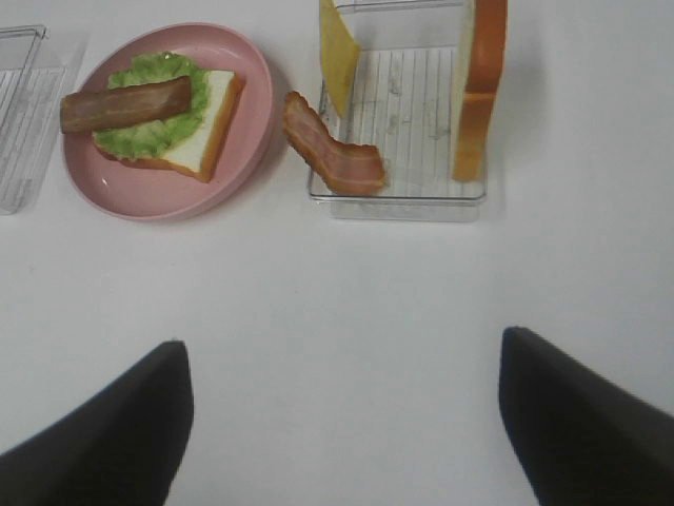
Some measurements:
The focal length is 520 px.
If the bacon strip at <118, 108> and the yellow cheese slice at <340, 52> are sorted by x with reverse=True, which ends up last, the yellow cheese slice at <340, 52> or the bacon strip? Answer in JSON. -> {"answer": "the bacon strip"}
Which side of the bacon strip, right or left, should a spoon go if it must sit between the bacon strip and the yellow cheese slice at <340, 52> in the picture? Answer in JSON. -> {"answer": "right"}
Scanning upward from the bottom edge of the image, which of the pink-brown bacon slice at <350, 168> or the yellow cheese slice at <340, 52> do you hit last? Answer in JSON. -> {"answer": "the yellow cheese slice"}
